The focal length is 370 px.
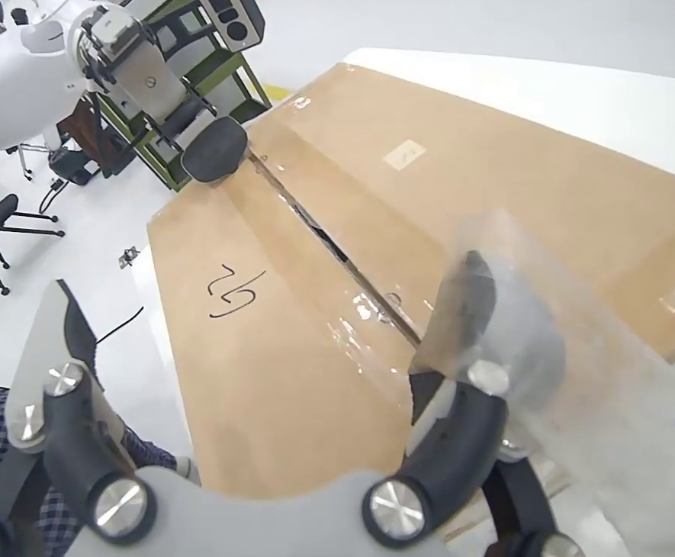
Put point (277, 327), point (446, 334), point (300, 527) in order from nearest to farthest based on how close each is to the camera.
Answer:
1. point (300, 527)
2. point (446, 334)
3. point (277, 327)

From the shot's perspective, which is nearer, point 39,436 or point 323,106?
point 39,436

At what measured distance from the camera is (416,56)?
57.1 centimetres

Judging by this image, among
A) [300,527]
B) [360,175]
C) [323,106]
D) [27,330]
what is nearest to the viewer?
[300,527]

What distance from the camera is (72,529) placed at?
1.854ft

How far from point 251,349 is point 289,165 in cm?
14.9

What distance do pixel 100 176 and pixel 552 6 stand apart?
3134 millimetres

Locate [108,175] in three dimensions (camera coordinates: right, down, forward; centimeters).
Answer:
(-183.7, -81.7, 259.7)

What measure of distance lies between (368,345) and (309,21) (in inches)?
129.72

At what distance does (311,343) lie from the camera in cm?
18.9

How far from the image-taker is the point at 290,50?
2555 millimetres

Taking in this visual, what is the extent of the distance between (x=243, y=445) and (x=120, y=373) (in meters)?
1.492

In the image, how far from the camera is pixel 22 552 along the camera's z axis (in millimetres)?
56

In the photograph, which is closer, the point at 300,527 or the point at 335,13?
the point at 300,527

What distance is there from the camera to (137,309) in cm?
153.3

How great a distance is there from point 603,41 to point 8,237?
417.9cm

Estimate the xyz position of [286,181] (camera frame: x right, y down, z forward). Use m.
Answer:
(-0.041, -0.071, 0.267)

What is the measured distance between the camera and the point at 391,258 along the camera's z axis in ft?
0.635

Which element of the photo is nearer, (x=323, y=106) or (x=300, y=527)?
(x=300, y=527)

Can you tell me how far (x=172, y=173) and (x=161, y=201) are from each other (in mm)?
312

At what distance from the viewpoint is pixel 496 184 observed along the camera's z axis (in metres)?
0.191

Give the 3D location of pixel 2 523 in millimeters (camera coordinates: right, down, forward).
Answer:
(-63, 47, 58)

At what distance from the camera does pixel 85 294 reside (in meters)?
1.776
